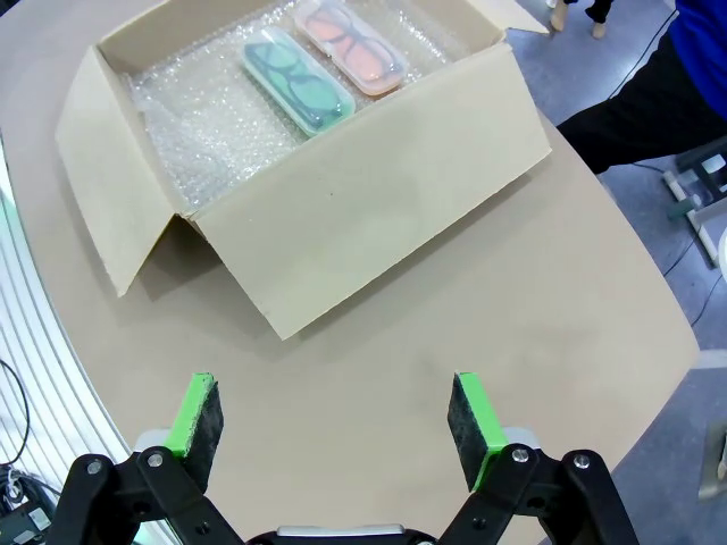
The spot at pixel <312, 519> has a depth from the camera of 348 millimetres.
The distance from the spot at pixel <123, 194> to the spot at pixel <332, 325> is 225 millimetres.
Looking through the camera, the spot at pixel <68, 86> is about 415 millimetres away.
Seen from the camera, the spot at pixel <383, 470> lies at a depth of 361 millimetres.
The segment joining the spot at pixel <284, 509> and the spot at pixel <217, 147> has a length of 369 millimetres.
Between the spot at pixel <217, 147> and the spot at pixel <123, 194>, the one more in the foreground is the spot at pixel <123, 194>.
